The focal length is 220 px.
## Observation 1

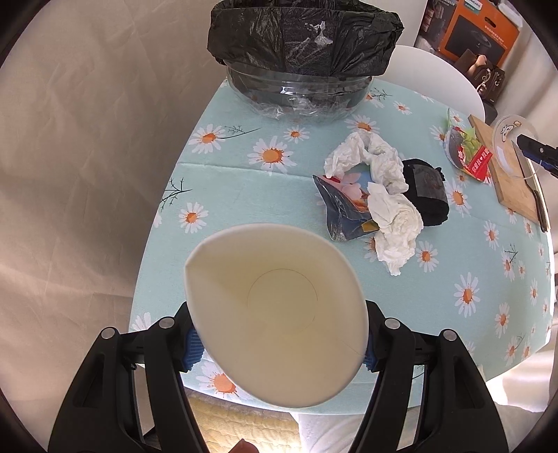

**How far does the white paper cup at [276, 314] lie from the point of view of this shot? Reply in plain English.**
The distance between the camera and the white paper cup at [276, 314] comes out to 8.2 centimeters.

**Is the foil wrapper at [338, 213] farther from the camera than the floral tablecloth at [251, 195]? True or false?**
false

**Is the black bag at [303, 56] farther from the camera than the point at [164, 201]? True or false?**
false

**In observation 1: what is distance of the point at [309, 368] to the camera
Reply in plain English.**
Relative to the camera, the point at [309, 368] sits at a depth of 7.0 centimeters.

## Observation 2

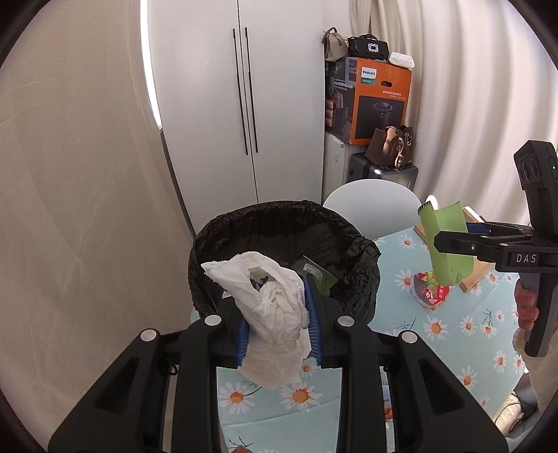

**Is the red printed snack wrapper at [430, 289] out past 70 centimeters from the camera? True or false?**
false

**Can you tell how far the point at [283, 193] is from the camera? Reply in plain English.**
In this image, the depth of the point at [283, 193] is roughly 152.0 centimeters.

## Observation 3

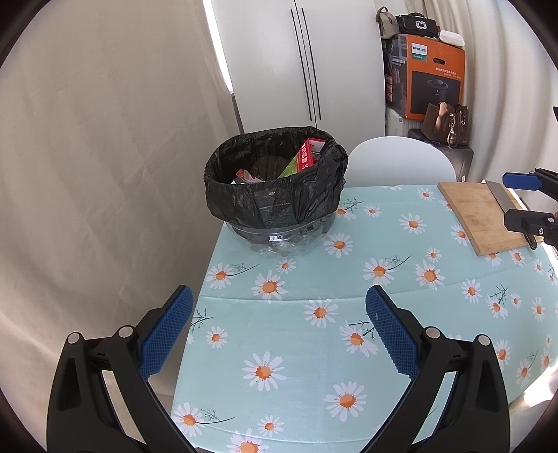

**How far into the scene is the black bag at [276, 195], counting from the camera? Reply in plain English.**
The distance from the camera to the black bag at [276, 195] is 28.7 centimeters.

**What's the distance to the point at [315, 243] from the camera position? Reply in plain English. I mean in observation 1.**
The distance between the camera and the point at [315, 243] comes out to 8.5 centimeters.

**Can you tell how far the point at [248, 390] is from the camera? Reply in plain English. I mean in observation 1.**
Along the camera's viewing axis, the point at [248, 390] is 6.0 centimeters out.

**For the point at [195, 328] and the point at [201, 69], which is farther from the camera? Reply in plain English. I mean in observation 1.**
Ranking the point at [195, 328] and the point at [201, 69] by depth, the farther comes out as the point at [201, 69].

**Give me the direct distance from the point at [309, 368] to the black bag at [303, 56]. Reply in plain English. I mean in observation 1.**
The estimated distance from the black bag at [303, 56] to the point at [309, 368] is 25.0 centimeters.

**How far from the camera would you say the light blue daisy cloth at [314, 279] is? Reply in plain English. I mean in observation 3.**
The light blue daisy cloth at [314, 279] appears at a camera distance of 37.2 centimeters.

